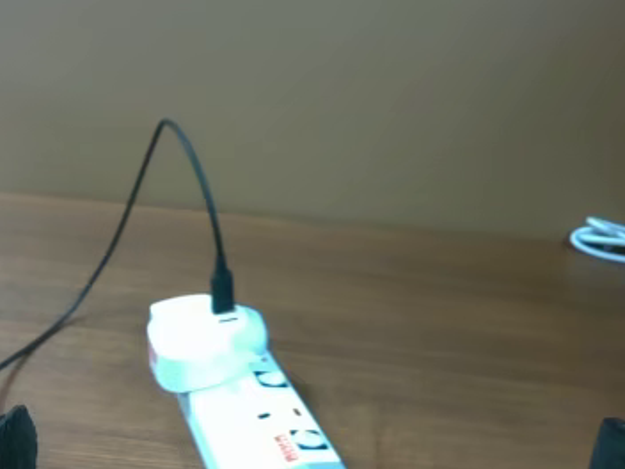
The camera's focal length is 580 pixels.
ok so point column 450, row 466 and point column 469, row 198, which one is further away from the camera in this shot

Point column 469, row 198.

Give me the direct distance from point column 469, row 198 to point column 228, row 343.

394 mm.

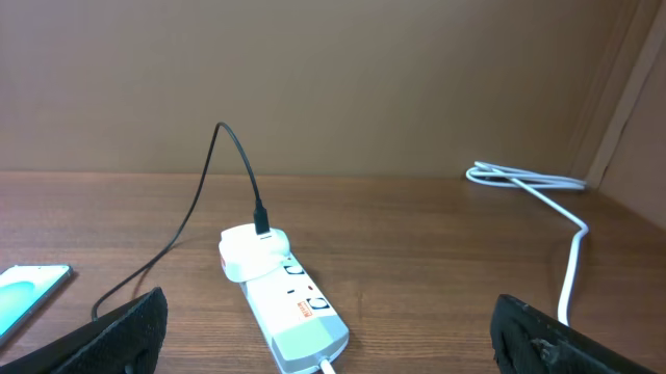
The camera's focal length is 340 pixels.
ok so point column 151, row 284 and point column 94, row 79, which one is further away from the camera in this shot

Point column 94, row 79.

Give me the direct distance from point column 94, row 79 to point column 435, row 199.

609 mm.

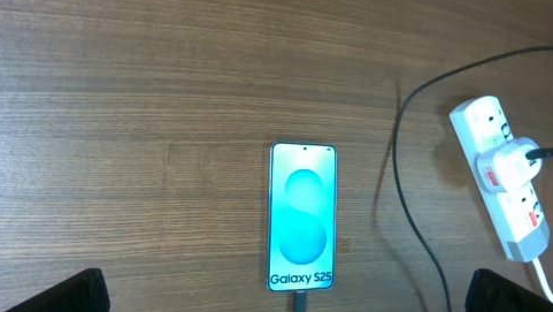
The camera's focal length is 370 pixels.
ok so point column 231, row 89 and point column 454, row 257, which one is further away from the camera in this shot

Point column 454, row 257.

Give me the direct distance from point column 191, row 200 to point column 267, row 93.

129 mm.

